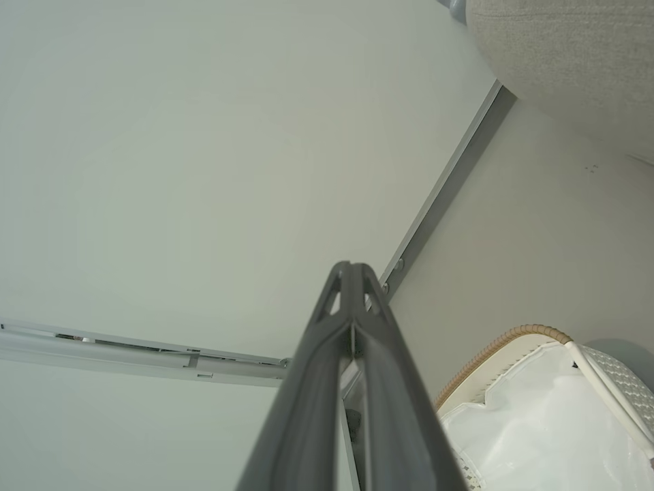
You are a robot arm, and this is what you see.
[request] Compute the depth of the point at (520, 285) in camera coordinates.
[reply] 57.2cm
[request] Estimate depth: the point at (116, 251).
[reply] 75.3cm
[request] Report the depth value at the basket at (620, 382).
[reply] 31.1cm
